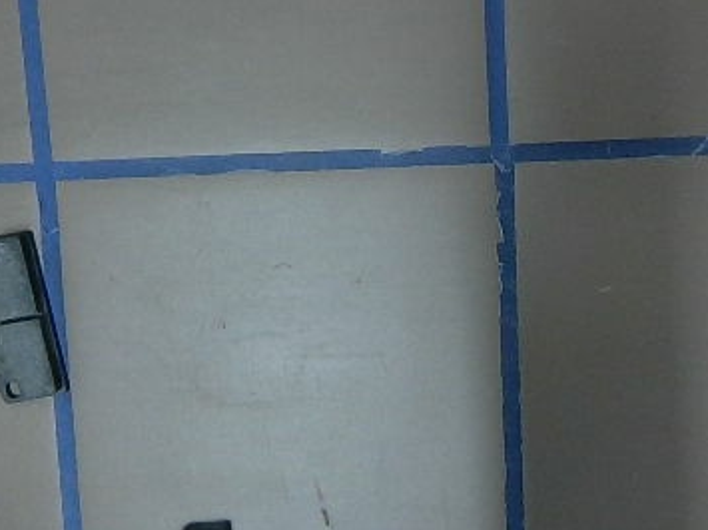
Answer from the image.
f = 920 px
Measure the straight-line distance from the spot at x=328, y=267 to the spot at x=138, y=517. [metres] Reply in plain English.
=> I get 0.173 metres.
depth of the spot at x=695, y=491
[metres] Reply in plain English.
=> I'd say 0.494 metres.
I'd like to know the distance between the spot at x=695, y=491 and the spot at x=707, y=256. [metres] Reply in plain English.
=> 0.129 metres or so.
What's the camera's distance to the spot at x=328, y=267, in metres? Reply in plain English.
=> Its depth is about 0.494 metres.
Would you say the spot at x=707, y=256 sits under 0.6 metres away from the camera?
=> yes
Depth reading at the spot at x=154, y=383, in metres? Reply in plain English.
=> Roughly 0.514 metres from the viewpoint.
